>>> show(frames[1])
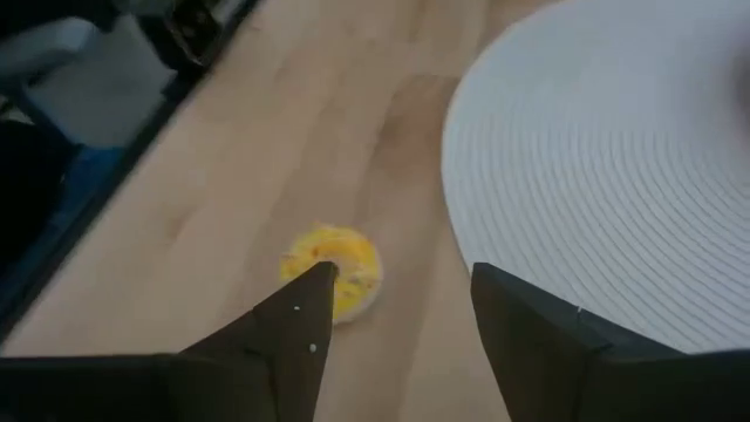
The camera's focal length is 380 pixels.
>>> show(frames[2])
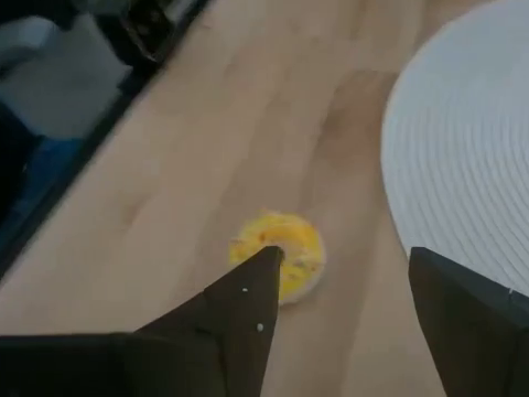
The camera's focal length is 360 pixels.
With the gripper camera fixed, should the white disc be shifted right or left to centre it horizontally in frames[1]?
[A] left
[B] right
A

